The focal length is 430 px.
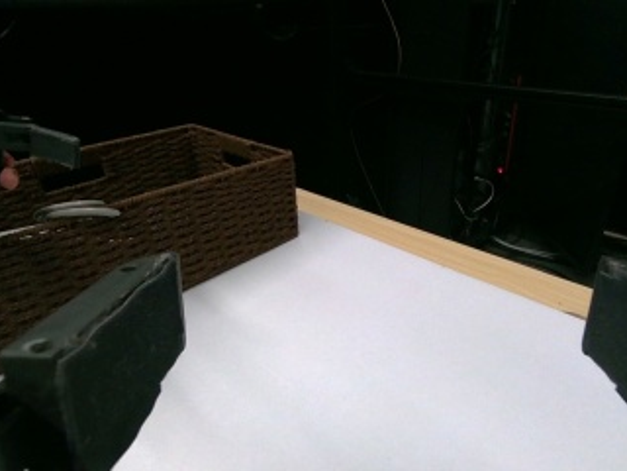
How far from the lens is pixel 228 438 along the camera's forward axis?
0.325m

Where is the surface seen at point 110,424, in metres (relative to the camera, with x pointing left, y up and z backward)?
(0.031, -0.029, -0.067)

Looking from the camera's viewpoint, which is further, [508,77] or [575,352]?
[508,77]

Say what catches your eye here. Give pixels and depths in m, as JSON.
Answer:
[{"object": "basket", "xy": [169, 207], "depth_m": 0.458}]

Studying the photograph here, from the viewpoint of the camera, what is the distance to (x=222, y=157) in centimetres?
66.0

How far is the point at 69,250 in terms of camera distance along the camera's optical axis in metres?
0.406

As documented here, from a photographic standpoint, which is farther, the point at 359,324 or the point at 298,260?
the point at 298,260

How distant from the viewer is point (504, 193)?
173.3 cm

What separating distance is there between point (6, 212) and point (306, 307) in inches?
16.05

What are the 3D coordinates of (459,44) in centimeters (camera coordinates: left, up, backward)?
(-44.5, 58.2, -126.5)

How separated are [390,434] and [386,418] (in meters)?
0.014

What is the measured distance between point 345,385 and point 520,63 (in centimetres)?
150.6

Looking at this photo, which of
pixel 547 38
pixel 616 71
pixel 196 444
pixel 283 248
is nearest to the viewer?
pixel 196 444

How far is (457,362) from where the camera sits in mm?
371

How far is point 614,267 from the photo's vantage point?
3.13 inches

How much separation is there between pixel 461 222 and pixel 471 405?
1.461 meters

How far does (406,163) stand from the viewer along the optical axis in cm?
157.1

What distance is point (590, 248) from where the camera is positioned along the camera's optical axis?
1.461 meters
